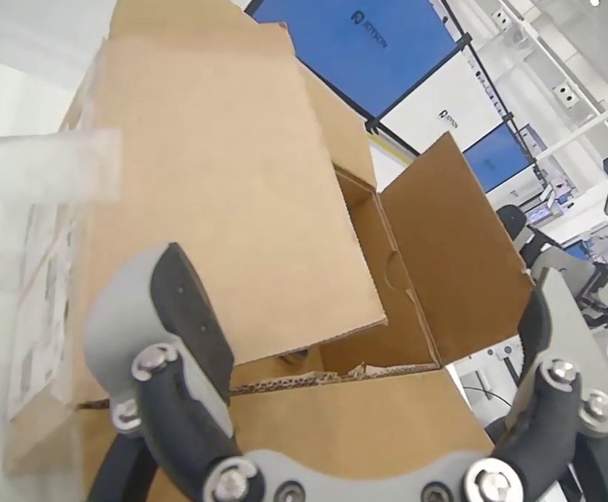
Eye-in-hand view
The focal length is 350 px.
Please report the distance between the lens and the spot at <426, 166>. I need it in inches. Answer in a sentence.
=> The z-distance from the camera to the spot at <426, 166> is 15.9 in.
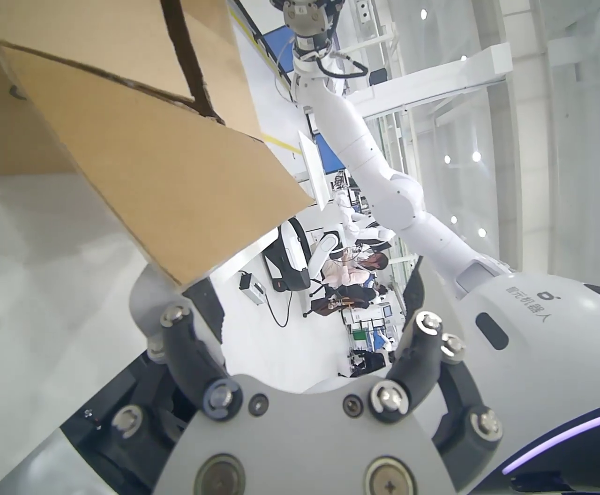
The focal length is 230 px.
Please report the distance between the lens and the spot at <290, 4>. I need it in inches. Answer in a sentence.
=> The z-distance from the camera to the spot at <290, 4> is 12.1 in.
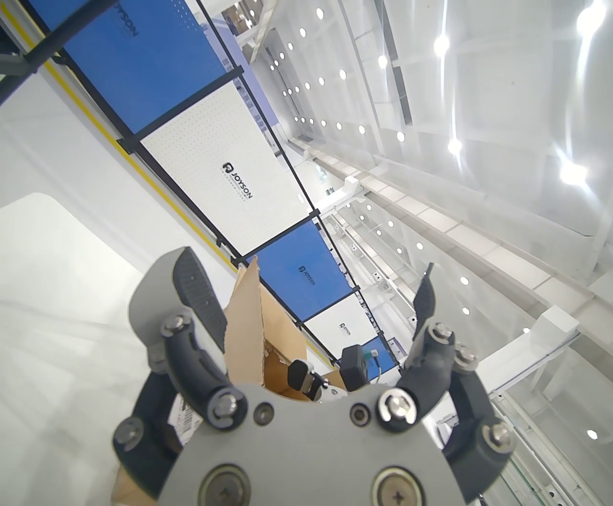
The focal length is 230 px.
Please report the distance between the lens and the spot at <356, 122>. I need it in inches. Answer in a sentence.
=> The z-distance from the camera to the spot at <356, 122> is 492.7 in.
